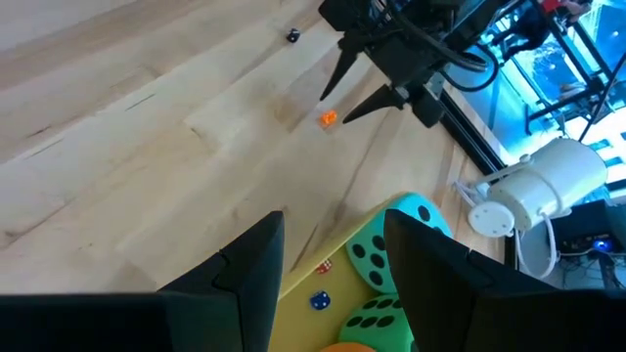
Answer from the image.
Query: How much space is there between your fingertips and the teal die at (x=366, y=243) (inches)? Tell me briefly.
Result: Something like 9.1 inches.
